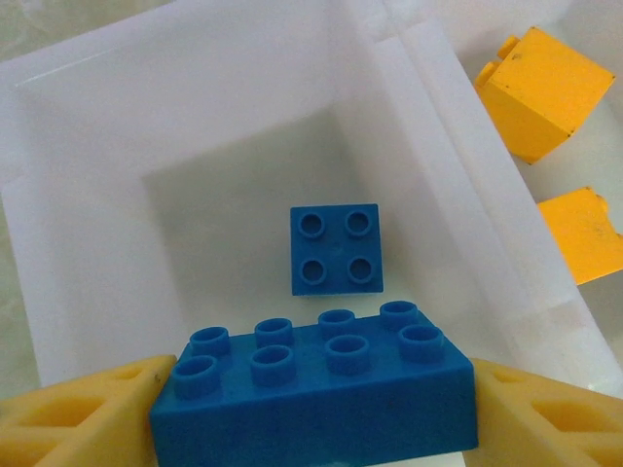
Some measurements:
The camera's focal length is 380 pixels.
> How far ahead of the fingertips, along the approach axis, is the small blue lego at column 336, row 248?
1.8 in.
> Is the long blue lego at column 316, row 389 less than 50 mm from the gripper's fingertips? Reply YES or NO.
YES.
